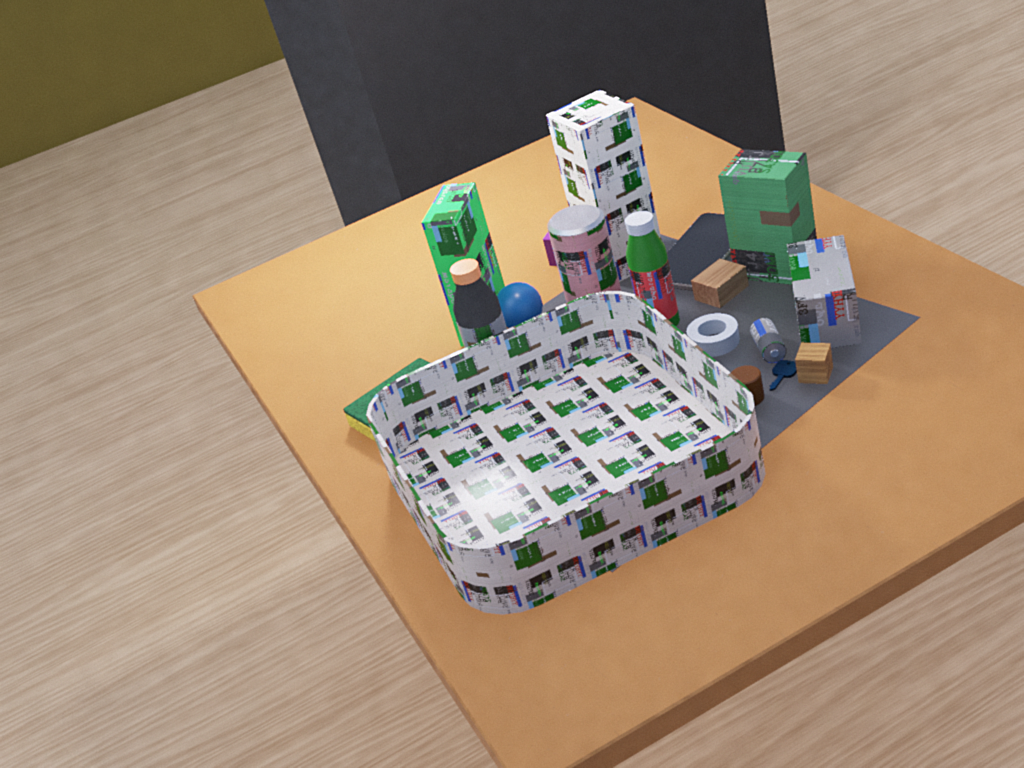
estimated depth of the bin @ (566, 447): 1.34 m
estimated depth of the battery @ (768, 340): 1.36 m
estimated depth of the bottle @ (650, 266): 1.42 m
estimated depth of the block @ (720, 283): 1.47 m
estimated depth of the spot at (555, 579): 1.16 m
estimated depth of the spot at (263, 50): 4.66 m
